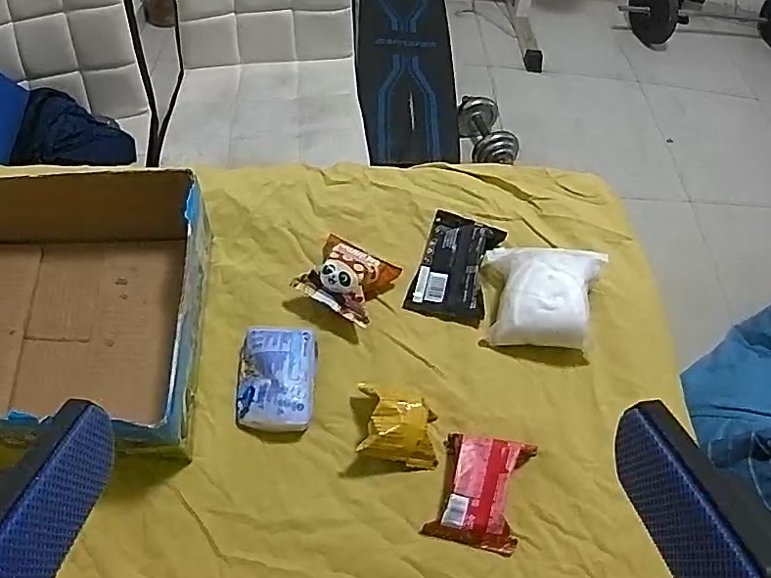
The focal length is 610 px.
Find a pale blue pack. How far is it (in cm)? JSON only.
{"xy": [278, 378], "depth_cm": 53.4}
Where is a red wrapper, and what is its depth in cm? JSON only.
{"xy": [478, 491], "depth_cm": 47.7}
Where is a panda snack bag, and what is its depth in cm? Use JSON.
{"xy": [346, 286], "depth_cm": 58.0}
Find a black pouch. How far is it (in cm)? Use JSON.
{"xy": [452, 264], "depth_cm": 63.1}
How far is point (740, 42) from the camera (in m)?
2.319
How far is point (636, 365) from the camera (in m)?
0.568
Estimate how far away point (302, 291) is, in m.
0.592
